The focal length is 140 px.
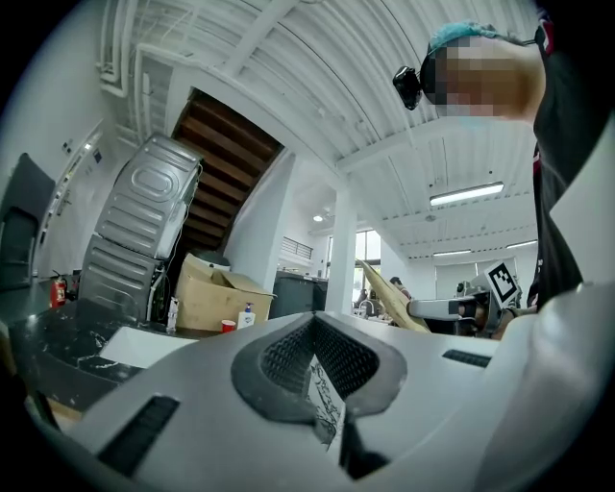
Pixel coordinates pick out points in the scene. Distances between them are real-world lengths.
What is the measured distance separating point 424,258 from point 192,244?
6966mm

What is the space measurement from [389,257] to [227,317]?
18.276 ft

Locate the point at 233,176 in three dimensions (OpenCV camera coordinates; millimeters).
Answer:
(-982, -880, 1653)

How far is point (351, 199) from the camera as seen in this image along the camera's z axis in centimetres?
193.7

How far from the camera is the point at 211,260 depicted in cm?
142.5

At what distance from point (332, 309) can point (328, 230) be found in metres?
3.57

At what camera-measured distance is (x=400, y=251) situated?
4367mm

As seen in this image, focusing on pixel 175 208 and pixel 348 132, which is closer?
pixel 175 208

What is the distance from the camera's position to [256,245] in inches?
58.48

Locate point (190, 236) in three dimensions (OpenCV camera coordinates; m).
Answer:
(-1.984, -0.122, 2.041)

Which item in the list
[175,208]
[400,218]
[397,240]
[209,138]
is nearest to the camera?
[175,208]

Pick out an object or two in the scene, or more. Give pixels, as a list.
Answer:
- thin white printed slip (327,399)

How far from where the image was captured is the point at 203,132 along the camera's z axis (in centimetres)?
116.3

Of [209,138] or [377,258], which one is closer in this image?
[209,138]

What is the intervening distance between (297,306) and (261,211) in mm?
1172

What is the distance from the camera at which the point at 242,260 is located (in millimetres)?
1633

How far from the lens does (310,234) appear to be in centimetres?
508.4

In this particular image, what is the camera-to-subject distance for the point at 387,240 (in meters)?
3.54
